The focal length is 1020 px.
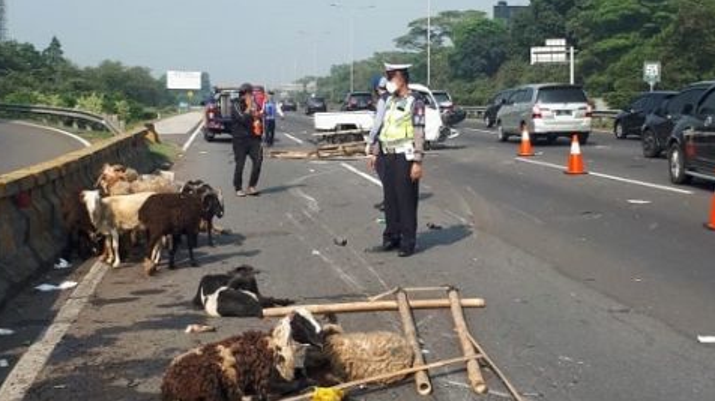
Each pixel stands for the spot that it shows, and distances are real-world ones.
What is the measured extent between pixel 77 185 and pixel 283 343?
7601mm

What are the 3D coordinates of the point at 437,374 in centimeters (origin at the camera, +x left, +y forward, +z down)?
(-48, 604, 103)

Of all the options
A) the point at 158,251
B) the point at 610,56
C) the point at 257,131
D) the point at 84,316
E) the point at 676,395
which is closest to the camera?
the point at 676,395

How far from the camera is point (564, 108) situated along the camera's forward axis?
28.9m

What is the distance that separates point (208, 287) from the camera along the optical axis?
7.93 meters

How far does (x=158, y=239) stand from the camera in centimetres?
958

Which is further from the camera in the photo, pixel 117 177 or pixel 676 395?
pixel 117 177

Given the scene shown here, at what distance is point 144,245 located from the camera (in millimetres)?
10442

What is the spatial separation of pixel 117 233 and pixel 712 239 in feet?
20.8

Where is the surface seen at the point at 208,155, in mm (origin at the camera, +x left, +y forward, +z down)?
(4026, 27544, -1215)

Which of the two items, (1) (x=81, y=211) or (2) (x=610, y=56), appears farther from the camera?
(2) (x=610, y=56)

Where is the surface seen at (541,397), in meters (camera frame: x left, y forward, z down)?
(-1.01, 5.59, 1.08)

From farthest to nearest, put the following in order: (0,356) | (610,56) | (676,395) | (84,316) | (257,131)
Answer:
(610,56)
(257,131)
(84,316)
(0,356)
(676,395)

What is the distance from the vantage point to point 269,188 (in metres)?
17.8

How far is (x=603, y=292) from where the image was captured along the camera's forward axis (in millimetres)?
8451

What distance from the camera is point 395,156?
1033cm

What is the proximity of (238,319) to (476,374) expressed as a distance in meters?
2.30

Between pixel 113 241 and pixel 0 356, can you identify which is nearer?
pixel 0 356

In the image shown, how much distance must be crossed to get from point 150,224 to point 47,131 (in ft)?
101

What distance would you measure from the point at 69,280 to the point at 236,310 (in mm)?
2579

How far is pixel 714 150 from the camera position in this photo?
15431 mm

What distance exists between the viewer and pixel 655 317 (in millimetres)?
7476

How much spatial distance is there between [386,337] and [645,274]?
4.08m
